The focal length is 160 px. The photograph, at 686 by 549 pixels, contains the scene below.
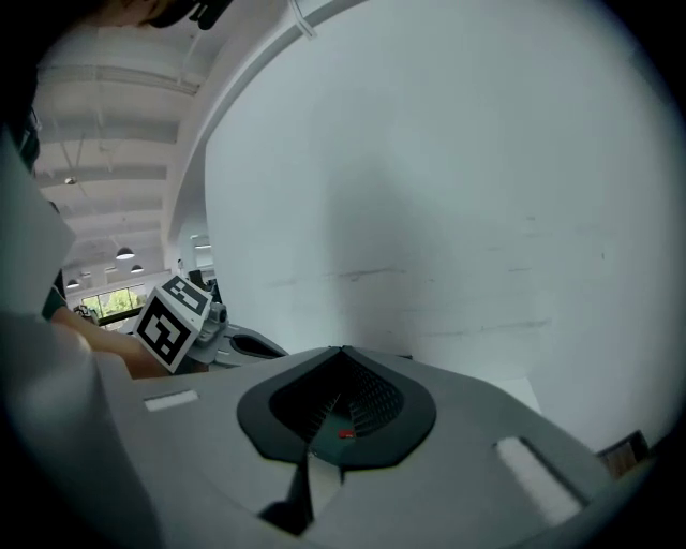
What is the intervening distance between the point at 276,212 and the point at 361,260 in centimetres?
32.7

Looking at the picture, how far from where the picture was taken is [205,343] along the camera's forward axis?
0.440 feet

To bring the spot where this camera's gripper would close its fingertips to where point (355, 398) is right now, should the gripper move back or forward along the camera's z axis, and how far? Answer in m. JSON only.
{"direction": "back", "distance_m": 0.021}

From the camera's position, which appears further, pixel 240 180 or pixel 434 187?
pixel 240 180

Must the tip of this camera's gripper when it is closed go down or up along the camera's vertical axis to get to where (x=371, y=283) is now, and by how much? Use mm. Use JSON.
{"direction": "up", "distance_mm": 25}

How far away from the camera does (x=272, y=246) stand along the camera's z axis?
517 mm

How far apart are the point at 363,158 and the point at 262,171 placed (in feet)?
1.299

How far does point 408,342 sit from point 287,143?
0.657 meters

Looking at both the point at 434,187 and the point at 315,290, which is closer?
the point at 434,187

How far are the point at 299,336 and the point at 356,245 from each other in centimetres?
37.6

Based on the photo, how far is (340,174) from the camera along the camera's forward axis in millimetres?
354

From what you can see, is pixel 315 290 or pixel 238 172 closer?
pixel 315 290

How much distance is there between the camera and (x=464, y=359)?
279 mm

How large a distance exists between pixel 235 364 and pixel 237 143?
0.906 meters

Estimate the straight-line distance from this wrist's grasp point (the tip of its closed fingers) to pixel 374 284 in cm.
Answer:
26.8

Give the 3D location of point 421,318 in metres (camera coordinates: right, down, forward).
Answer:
(0.166, 0.102, 0.319)

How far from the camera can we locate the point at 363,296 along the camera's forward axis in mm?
381

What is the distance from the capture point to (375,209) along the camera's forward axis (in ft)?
1.085

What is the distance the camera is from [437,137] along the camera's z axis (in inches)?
9.36

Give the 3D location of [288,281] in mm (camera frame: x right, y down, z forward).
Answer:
(-178, 32, 505)

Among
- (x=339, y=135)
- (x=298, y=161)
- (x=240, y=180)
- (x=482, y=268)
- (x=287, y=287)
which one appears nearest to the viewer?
(x=482, y=268)

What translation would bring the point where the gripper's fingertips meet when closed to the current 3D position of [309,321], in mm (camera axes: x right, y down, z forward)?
(-103, 103, 384)

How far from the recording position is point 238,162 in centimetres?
56.7

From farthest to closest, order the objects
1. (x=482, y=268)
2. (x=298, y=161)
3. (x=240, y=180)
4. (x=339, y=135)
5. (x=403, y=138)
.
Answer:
(x=240, y=180), (x=298, y=161), (x=339, y=135), (x=403, y=138), (x=482, y=268)

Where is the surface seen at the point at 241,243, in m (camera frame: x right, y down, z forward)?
(-0.443, -0.119, 0.628)

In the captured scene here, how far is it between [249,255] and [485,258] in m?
0.745

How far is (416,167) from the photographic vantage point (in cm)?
27.3
